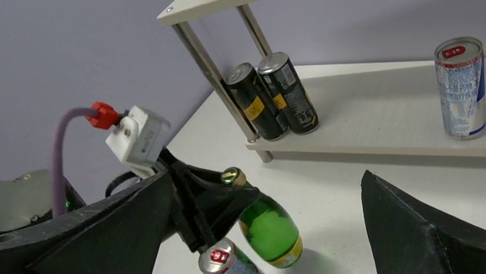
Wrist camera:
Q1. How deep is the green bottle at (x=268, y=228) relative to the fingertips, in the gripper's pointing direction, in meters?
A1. 0.101

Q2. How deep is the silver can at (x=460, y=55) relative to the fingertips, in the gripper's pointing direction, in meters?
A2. 0.243

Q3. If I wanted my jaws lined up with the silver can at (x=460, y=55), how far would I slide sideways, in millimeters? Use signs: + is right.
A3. 218

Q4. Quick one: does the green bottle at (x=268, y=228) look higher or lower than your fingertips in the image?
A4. lower

